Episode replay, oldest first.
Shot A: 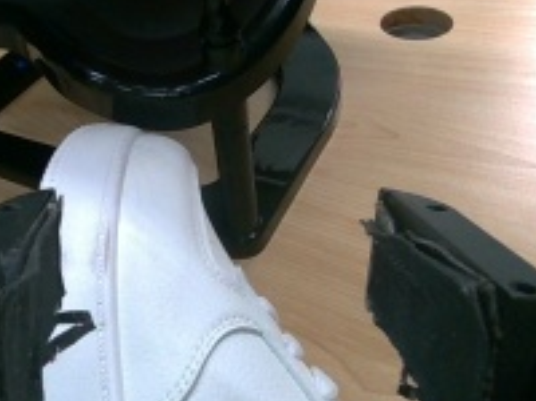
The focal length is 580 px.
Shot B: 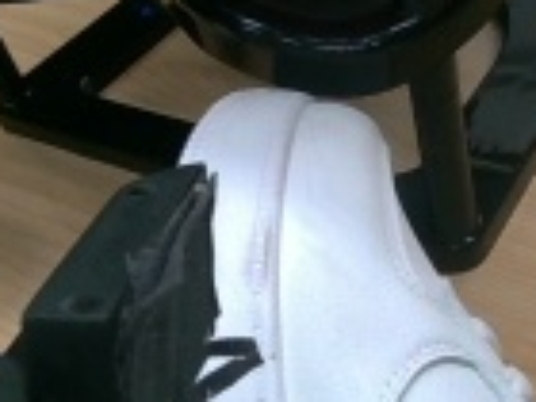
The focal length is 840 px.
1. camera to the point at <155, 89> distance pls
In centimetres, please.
43.4
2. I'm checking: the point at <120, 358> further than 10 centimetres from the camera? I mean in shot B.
nope
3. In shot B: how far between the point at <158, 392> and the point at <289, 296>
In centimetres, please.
9.2
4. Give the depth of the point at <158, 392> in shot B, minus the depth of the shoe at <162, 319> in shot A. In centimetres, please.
-6.9
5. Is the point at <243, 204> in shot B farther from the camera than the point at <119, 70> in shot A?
nope
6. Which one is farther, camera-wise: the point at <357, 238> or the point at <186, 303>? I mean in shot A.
point at <357, 238>
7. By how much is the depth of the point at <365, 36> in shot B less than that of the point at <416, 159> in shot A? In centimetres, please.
10.0
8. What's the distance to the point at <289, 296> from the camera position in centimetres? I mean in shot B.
17.6
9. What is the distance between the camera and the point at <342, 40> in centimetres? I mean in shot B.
24.5
